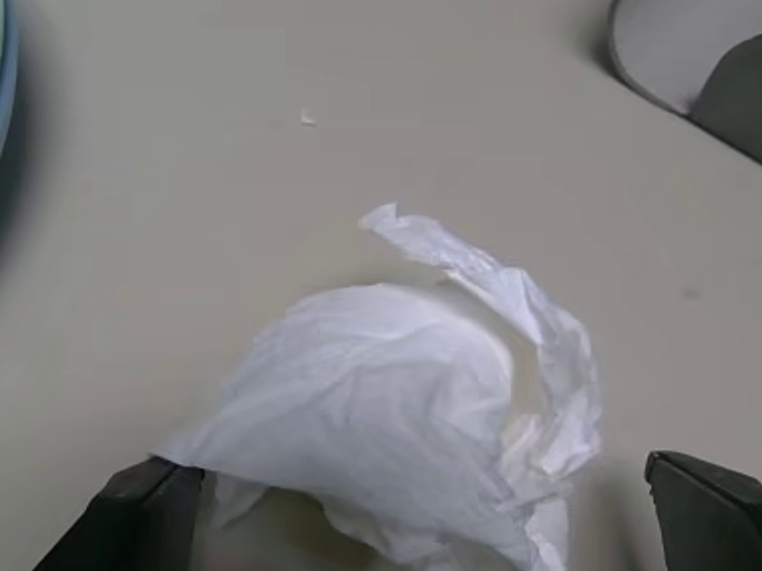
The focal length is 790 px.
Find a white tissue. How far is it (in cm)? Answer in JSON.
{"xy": [433, 413], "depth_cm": 9.8}
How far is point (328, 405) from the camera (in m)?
0.101
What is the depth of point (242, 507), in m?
0.132
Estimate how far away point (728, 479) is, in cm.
10.3
